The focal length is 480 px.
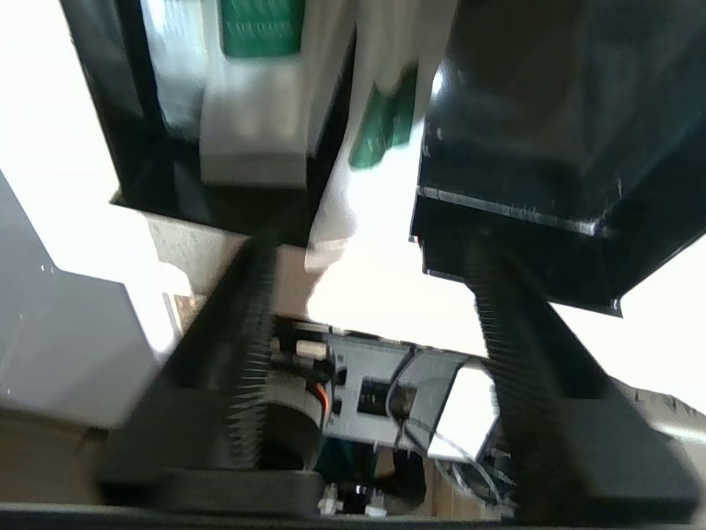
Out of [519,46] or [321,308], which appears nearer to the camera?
[519,46]

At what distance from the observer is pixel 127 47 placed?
0.163m

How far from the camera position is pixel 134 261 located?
308 millimetres

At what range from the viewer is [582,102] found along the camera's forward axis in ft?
0.578

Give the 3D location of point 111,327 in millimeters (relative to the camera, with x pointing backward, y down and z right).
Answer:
(-884, 118, -460)

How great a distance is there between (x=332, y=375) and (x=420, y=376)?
0.271 ft

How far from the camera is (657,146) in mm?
183

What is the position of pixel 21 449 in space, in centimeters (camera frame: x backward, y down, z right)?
(-148.6, 59.9, -107.8)

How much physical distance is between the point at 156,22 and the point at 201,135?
1.56 inches

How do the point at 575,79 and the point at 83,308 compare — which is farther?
the point at 83,308

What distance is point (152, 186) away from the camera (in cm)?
18.8

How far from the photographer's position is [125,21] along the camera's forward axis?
15.8 cm

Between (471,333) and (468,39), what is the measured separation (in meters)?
0.201

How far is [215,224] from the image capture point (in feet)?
0.610

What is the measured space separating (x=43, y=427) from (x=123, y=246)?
1.614 metres

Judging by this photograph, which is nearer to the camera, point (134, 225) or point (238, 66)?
point (238, 66)

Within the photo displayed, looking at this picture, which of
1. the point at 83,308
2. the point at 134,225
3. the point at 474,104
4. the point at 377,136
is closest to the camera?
the point at 377,136

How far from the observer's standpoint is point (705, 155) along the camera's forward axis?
0.542ft

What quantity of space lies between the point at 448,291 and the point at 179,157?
168mm

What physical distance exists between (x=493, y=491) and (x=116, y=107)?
544 millimetres

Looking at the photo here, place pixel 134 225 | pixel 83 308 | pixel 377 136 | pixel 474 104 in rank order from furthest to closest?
1. pixel 83 308
2. pixel 134 225
3. pixel 474 104
4. pixel 377 136

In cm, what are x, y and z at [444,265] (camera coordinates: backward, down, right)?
(-19.3, 0.0, 3.6)

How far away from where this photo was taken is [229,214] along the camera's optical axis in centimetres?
18.9
